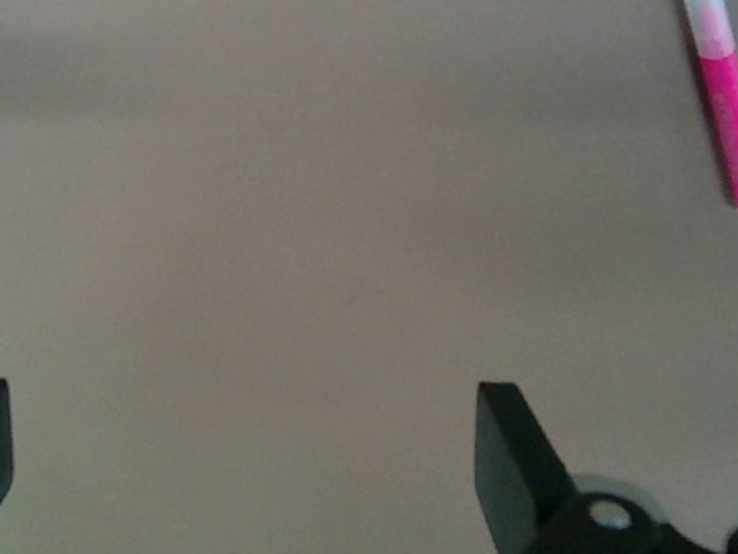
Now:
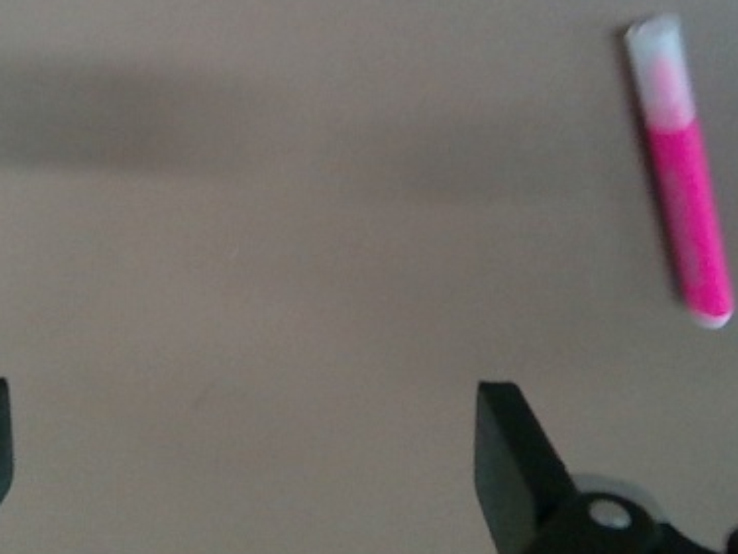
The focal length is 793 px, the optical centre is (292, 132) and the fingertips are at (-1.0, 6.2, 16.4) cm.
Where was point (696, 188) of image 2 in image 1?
out of view
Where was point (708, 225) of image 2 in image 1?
out of view
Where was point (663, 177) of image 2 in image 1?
[712, 98]
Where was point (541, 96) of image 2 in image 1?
[616, 38]
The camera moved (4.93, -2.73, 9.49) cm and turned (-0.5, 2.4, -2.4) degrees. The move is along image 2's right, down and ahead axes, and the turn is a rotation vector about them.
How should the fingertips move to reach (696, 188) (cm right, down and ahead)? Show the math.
Same point in image 1: out of view, so can't triangulate
Depth ≈ 27.4 cm
Right of the camera = (x - centre x) · depth / focal length = (696 - 292) · 27.4 / 793 = 14.0 cm
Down from the camera = (y - centre y) · depth / focal length = (188 - 132) · 27.4 / 793 = 1.9 cm
From the fingertips = (right, down, depth) - fingertips = (14.0, 1.9, 27.4) - (-1.0, 6.2, 16.4) = (15.0, -4.3, 11.0) cm
If I closed now, would that point be between the fingertips? no
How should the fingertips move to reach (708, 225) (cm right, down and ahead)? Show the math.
Same point in image 1: out of view, so can't triangulate
Depth ≈ 28.2 cm
Right of the camera = (x - centre x) · depth / focal length = (708 - 292) · 28.2 / 793 = 14.8 cm
Down from the camera = (y - centre y) · depth / focal length = (225 - 132) · 28.2 / 793 = 3.3 cm
From the fingertips = (right, down, depth) - fingertips = (14.8, 3.3, 28.2) - (-1.0, 6.2, 16.4) = (15.8, -2.9, 11.8) cm
If I closed now, would that point be between the fingertips? no
